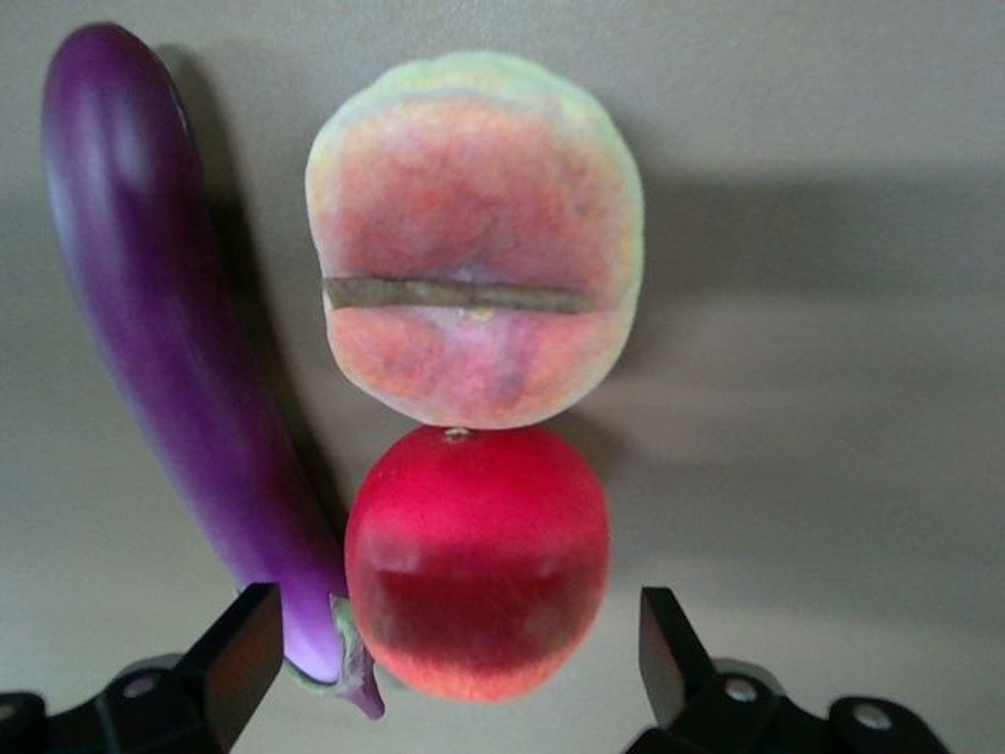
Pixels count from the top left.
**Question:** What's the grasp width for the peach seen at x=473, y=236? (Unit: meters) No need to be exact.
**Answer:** 0.06

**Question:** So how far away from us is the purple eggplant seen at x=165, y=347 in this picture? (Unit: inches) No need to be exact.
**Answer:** 7

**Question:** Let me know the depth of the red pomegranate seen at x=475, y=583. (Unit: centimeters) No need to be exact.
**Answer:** 15

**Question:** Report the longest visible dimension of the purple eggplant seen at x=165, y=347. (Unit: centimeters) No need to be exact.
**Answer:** 21

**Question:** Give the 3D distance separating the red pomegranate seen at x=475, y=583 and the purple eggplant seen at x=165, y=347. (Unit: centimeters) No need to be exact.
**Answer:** 11

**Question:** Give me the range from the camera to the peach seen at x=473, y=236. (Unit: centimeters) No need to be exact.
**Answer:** 11

